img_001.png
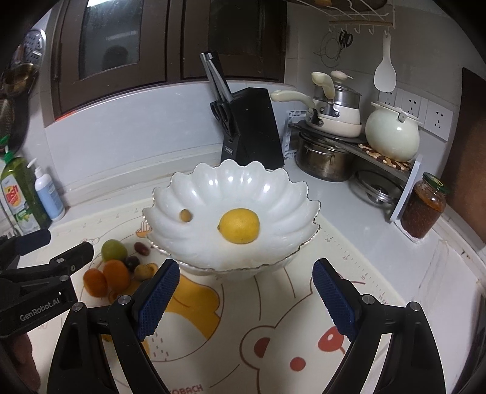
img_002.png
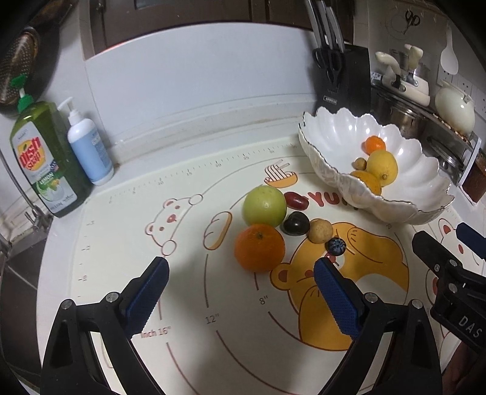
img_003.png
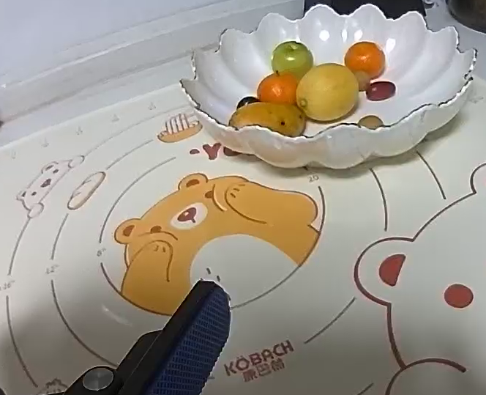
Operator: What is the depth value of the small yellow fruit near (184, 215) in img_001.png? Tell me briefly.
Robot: I'd say 342 millimetres.
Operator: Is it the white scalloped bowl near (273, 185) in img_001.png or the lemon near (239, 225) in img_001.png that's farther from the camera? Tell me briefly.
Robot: The white scalloped bowl is the farther one.
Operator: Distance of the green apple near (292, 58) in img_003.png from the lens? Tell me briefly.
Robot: That's 475 millimetres.
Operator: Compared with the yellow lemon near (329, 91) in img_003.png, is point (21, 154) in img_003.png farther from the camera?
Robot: yep
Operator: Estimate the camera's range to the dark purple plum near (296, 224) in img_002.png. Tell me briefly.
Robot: The camera is 187 millimetres from the dark purple plum near (296, 224) in img_002.png.
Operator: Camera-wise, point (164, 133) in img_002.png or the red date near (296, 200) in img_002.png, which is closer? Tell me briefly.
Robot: The red date near (296, 200) in img_002.png is in front.
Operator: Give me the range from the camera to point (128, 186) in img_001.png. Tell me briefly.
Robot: I'd say 448 millimetres.
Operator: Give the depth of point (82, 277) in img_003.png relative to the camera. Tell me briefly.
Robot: Somewhere near 355 millimetres.
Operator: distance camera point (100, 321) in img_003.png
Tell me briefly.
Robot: About 319 millimetres.
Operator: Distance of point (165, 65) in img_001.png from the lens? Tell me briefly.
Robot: Close to 372 millimetres.
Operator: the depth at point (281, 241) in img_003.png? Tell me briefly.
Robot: 342 millimetres.
